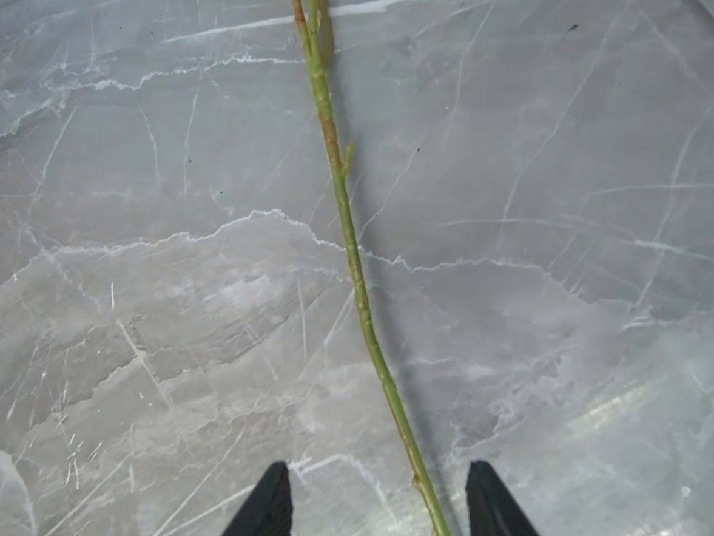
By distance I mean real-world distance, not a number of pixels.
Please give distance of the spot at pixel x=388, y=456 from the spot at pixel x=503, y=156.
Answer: 4.8 in
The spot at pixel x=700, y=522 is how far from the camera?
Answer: 5.3 in
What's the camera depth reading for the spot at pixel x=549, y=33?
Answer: 6.2 in
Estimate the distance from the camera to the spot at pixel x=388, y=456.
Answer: 6.6 in
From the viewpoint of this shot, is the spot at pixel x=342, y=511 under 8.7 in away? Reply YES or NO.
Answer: YES
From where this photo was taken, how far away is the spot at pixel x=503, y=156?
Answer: 6.3 in
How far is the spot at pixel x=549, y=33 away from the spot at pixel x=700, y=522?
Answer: 6.9 in
